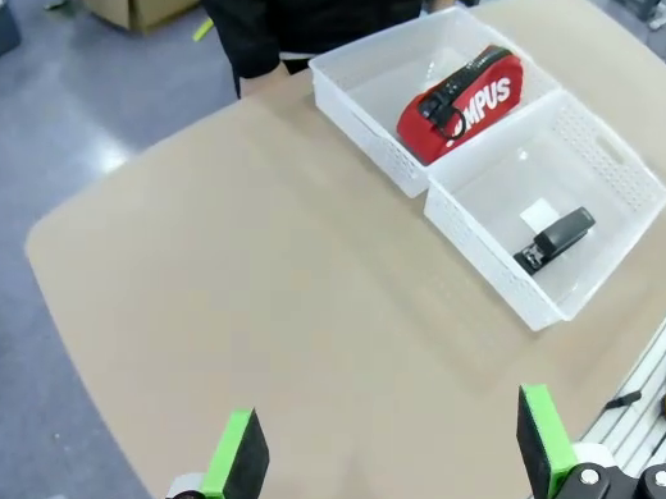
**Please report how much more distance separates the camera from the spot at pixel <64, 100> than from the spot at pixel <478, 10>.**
108.9 cm behind.

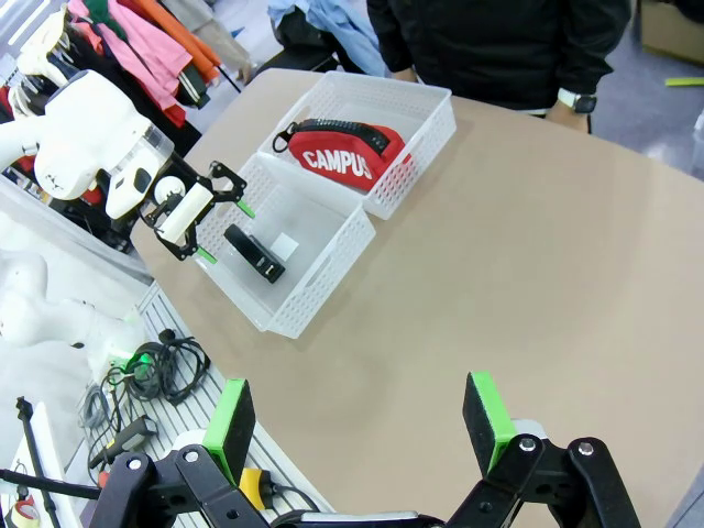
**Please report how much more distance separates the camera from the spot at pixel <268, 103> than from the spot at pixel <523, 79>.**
31.5 cm behind.

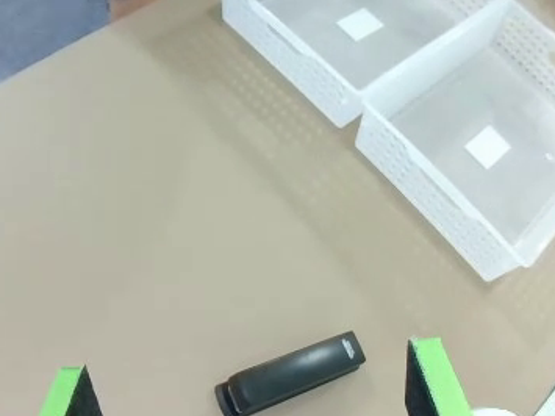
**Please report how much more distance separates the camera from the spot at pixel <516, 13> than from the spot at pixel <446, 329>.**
12.3 cm behind.

